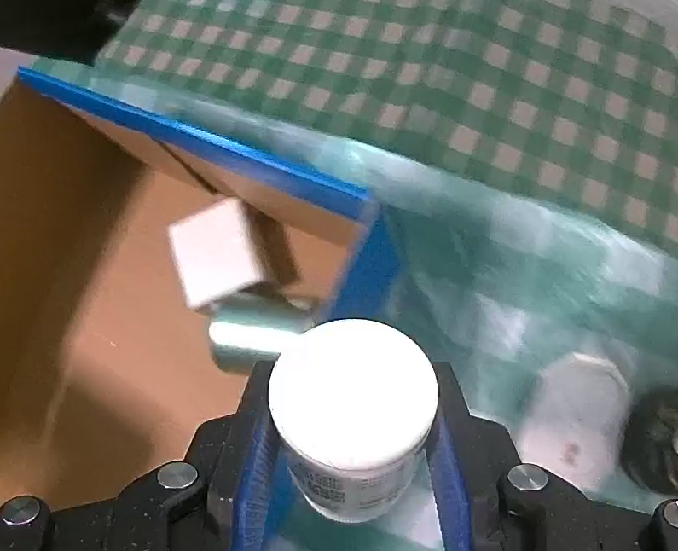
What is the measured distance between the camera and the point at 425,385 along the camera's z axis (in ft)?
0.33

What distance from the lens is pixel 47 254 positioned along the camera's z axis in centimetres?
31.9

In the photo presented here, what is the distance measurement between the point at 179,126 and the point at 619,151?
1.949 ft

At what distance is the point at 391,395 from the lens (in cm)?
9.8

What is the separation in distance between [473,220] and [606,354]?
0.340 ft

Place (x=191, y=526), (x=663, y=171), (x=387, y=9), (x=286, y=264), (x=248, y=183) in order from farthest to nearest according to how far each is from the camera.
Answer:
(x=387, y=9) → (x=663, y=171) → (x=286, y=264) → (x=248, y=183) → (x=191, y=526)

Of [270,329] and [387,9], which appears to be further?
[387,9]

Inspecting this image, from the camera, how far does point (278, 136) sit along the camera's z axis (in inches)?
12.30

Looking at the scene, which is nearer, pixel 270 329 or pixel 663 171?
pixel 270 329

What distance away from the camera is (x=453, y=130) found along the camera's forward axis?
63.1 cm

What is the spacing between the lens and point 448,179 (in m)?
0.29

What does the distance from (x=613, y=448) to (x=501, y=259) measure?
0.382 feet

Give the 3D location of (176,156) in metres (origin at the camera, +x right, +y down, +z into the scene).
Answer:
(-0.086, -0.062, 0.263)

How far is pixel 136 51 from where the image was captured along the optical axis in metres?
0.79

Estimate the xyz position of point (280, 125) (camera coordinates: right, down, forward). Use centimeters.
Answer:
(-3.7, -9.2, 31.4)

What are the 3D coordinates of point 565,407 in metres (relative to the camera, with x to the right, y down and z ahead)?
(0.109, 0.065, 0.233)

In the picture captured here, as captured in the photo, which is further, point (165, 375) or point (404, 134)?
point (404, 134)

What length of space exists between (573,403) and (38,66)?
0.48m

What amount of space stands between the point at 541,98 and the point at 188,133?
56.8cm

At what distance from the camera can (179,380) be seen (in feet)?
0.97

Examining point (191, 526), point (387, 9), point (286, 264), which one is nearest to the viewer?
point (191, 526)

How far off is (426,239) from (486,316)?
53 mm

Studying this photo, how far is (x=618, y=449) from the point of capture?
8.85 inches
